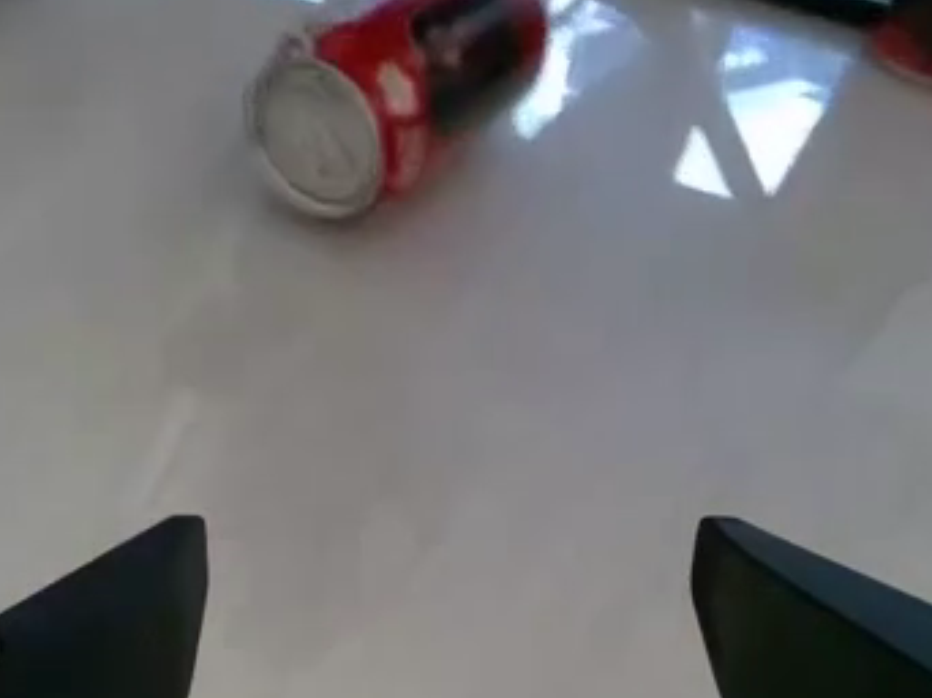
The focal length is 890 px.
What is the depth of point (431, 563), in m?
0.23
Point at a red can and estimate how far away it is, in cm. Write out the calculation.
Pixel: (382, 83)
Edges: (366, 9), (436, 160)
Size in pixels = √((436 - 366)² + (160 - 9)²) = 166 px
Physical size ≈ 5.2 cm
Depth = focal length · physical size / size in pixels = 890 · 5.2 / 166 = 27.9 cm
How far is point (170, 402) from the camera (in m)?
0.25
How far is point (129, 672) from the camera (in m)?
0.08
